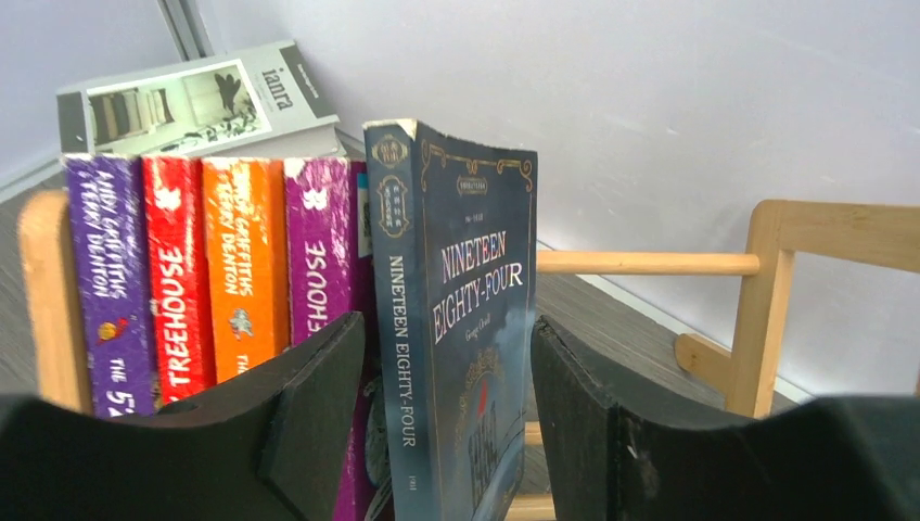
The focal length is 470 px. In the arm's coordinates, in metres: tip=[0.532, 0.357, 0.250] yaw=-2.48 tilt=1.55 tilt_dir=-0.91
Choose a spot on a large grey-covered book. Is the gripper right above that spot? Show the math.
Large grey-covered book: pixel (238, 103)
Spot straight below the gripper: (442, 338)
Error right in the image ≈ -0.184 m
Error up in the image ≈ 0.308 m
Image right, in the arm's axes = (cos(yaw), sin(yaw)) = (cos(-2.48), sin(-2.48)) = (-0.789, -0.614)
Image up, in the arm's axes = (-sin(yaw), cos(yaw)) = (0.614, -0.789)
Move = error right × image right + error up × image up = -0.184 × (-0.789, -0.614) + 0.308 × (0.614, -0.789) = (0.334, -0.130) m
Target = tip + move = (0.532, 0.357) + (0.334, -0.130) = (0.866, 0.227) m
Distance to move = √(0.334² + (-0.130)²) = 0.358 m
Lined up (within 0.02 m)? 0.358 ≥ 0.02, so no
